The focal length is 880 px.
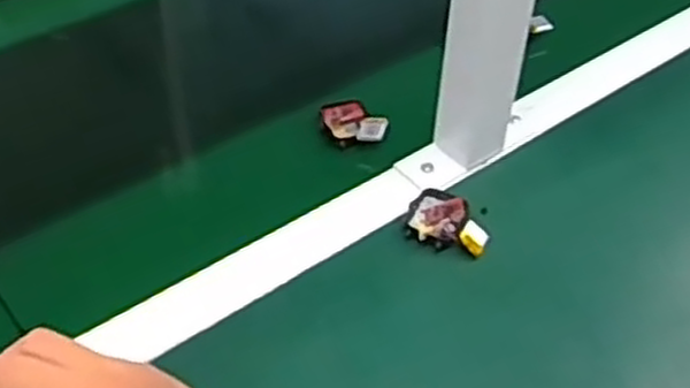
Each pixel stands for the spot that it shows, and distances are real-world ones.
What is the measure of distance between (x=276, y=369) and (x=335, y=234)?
0.381 feet

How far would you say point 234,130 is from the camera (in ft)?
3.438

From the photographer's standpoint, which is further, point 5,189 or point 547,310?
point 5,189

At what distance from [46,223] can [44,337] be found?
2.859 feet

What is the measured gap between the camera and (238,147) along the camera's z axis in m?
1.059

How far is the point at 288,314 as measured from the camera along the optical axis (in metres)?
0.555

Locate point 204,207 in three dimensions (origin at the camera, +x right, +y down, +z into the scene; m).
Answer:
(-0.171, 0.016, 1.093)

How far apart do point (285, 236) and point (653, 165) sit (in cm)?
28.8

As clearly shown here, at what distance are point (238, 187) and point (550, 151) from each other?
1.676ft

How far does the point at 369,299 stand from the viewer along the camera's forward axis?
554mm

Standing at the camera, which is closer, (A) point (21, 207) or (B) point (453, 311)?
(B) point (453, 311)

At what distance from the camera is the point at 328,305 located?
1.824 ft

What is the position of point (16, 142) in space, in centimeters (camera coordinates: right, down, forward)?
(-43.6, -7.0, 120.8)

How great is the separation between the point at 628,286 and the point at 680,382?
7.0 centimetres

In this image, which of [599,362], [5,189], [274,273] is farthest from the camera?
[5,189]

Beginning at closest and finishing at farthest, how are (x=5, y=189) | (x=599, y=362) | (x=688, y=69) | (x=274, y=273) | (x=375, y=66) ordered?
(x=599, y=362)
(x=274, y=273)
(x=688, y=69)
(x=375, y=66)
(x=5, y=189)

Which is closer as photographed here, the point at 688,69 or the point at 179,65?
the point at 688,69

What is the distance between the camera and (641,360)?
1.727 feet

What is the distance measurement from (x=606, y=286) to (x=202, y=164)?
2.043 ft

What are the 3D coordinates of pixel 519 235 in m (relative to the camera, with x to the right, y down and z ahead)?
(0.118, 0.028, 0.587)

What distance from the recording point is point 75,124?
1.231 meters

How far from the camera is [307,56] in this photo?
98.0 cm

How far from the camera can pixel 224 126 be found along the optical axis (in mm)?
1047
